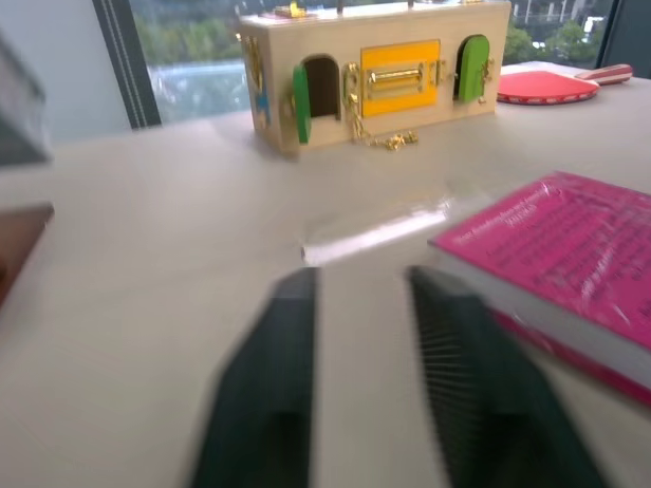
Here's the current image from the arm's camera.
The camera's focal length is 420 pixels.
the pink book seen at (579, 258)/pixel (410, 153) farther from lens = pixel (410, 153)
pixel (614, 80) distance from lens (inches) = 27
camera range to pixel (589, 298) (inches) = 8
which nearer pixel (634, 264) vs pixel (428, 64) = pixel (634, 264)
